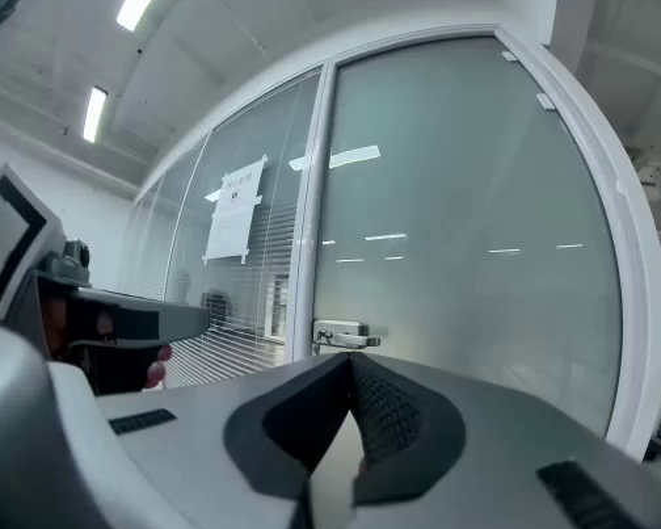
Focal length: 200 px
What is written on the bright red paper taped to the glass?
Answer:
The paper taped to the glass is white, not red, and its writing is too blurry to read.
Give me the depth of point (198, 205).
Answer:
108 cm.
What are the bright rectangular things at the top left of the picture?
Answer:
They are lights on the ceiling.
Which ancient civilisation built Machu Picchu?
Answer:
The Inca
Report the depth difference of point (247, 219) with respect to the handle near (348, 338).
Answer:
28 cm.
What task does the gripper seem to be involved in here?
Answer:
It seems to be approaching a glass door, probably to open or close it.
